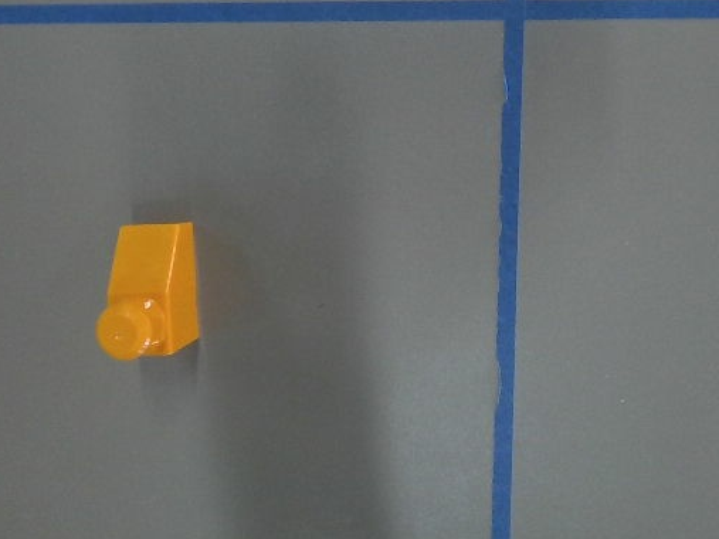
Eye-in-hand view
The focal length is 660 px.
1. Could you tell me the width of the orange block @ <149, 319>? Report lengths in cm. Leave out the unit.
4
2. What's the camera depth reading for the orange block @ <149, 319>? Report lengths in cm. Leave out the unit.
30
